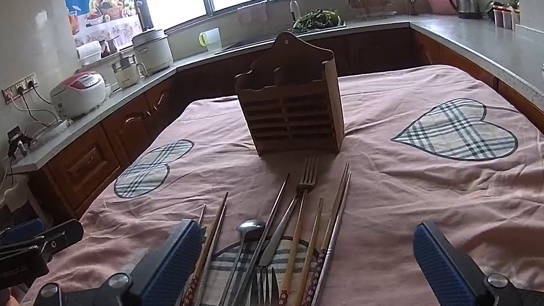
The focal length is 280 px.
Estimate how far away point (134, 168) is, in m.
0.518
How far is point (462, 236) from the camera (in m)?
0.223
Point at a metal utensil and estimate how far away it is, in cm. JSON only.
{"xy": [263, 293], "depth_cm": 23.2}
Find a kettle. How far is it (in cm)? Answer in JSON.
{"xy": [468, 7], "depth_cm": 120.1}
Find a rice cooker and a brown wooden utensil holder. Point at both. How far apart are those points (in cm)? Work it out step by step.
Rice cooker: pixel (152, 50), depth ≈ 159.6 cm
Brown wooden utensil holder: pixel (289, 96), depth ≈ 39.9 cm
Offset across the image ≈ 114.6 cm
Depth offset = 159.6 - 39.9 = 119.7 cm
Total distance = sqrt(offset across the image^2 + depth offset^2) = sqrt(114.6^2 + 119.7^2) = 165.7 cm
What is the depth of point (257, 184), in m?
0.390
